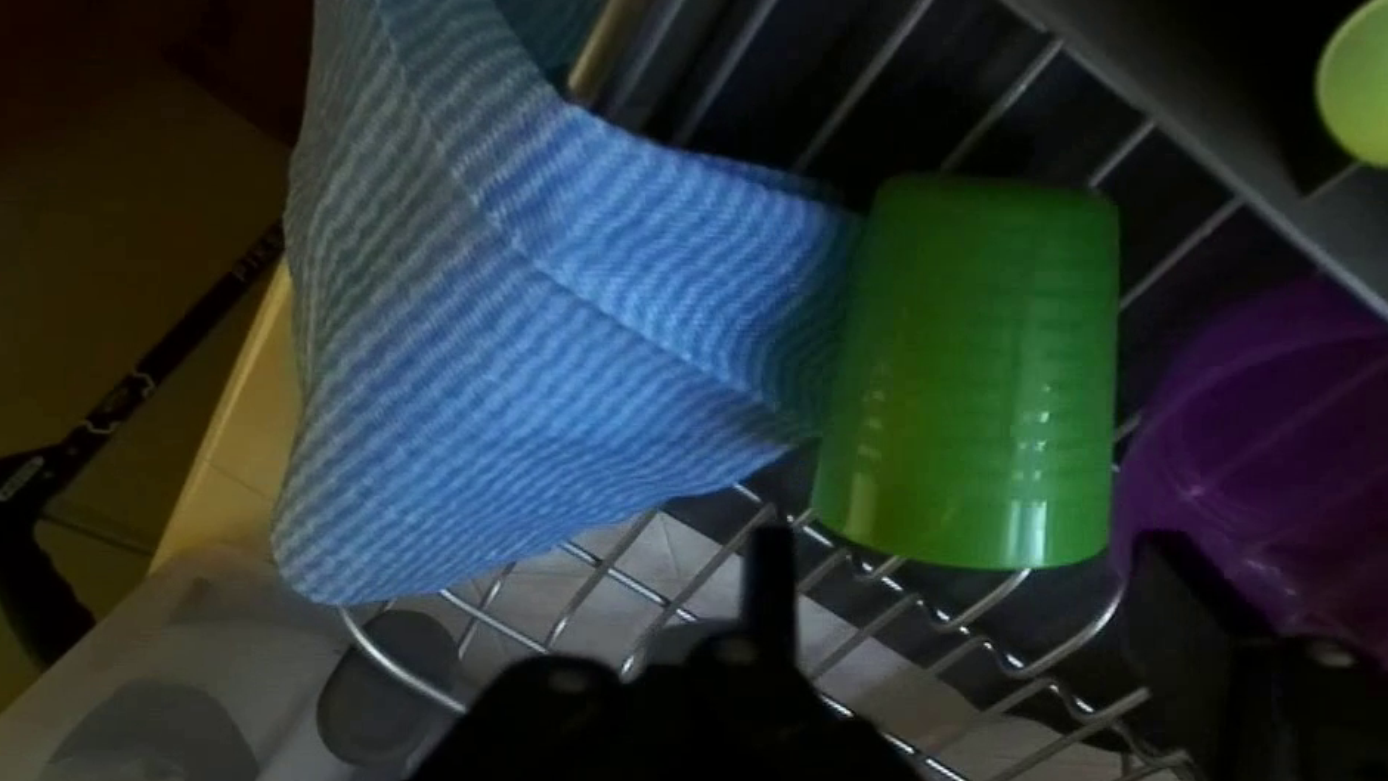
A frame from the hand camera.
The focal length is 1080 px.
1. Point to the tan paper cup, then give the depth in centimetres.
not found
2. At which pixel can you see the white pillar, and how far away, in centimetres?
can't see any white pillar
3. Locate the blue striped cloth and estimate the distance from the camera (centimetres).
[576, 279], 23.8 centimetres
